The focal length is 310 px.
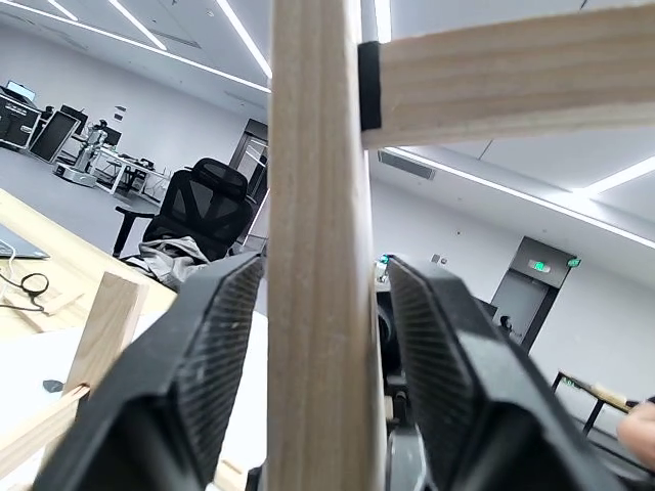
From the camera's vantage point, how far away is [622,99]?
0.074 m

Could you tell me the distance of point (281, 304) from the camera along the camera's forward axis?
0.243 feet

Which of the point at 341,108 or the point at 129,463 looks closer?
the point at 129,463

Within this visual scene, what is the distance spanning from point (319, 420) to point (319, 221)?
1.82 inches

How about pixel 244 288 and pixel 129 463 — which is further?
pixel 244 288

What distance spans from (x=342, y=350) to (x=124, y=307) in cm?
26.2

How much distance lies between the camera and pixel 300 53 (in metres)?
0.085

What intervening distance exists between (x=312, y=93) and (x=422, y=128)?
1.27 inches

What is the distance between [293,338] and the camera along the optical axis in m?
0.073

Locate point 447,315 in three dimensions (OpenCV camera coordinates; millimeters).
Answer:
(26, 13, 66)

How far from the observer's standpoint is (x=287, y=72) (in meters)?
0.084

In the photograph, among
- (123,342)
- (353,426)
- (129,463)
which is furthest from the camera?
(123,342)

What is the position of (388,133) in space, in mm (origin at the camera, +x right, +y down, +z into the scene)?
(19, -36, 92)

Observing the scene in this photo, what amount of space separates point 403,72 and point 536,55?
0.109 feet

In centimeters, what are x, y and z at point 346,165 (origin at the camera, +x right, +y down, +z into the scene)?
(0.5, -2.2, 7.7)

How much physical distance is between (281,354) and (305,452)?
23 millimetres

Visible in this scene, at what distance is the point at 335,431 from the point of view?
0.229ft

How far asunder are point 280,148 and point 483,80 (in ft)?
0.188

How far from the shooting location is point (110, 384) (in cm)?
5.0

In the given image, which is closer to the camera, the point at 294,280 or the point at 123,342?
the point at 294,280

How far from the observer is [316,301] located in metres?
0.073

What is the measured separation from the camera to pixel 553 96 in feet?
0.256

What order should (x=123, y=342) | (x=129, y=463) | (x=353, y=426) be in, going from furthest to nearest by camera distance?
(x=123, y=342) > (x=353, y=426) > (x=129, y=463)
